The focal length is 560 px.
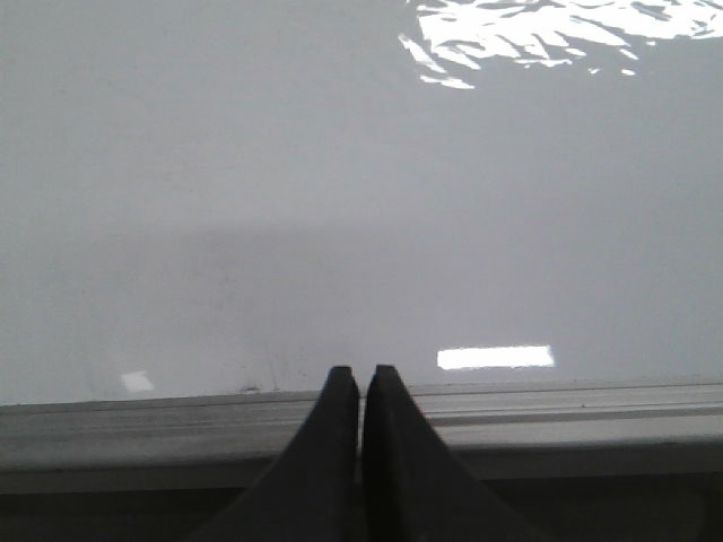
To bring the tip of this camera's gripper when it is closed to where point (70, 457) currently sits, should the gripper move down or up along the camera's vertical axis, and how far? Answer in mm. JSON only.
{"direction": "down", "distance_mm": 31}

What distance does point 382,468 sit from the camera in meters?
0.08

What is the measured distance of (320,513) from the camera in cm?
6.5

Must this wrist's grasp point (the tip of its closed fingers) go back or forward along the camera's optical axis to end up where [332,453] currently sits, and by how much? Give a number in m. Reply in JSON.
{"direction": "back", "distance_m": 0.037}

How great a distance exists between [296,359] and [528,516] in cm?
10.1

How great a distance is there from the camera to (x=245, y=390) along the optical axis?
0.18m

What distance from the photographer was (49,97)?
186 mm

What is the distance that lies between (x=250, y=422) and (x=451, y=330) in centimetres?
7.0

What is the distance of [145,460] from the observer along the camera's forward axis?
0.567 feet

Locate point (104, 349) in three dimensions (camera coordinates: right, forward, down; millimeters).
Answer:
(-82, 179, 32)

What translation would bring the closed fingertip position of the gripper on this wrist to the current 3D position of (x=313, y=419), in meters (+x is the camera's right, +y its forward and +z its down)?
(-0.007, -0.027, -0.006)

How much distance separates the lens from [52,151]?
7.27 inches

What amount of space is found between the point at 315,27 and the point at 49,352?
13.7cm

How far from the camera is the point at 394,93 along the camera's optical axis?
0.18 m

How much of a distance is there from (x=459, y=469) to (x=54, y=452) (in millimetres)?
147

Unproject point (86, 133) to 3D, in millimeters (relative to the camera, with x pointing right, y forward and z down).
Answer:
(-91, 185, -38)

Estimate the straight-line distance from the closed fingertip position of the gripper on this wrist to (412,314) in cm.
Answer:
6.5

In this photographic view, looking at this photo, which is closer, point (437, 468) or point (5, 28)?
point (437, 468)

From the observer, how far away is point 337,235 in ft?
0.59

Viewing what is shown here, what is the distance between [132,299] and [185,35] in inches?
3.53

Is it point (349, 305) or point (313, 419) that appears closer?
point (313, 419)

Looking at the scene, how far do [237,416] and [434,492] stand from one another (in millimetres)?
118

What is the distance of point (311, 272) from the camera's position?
0.590ft

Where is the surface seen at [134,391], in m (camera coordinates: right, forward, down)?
(-0.073, 0.179, 0.046)

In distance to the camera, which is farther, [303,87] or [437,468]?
[303,87]
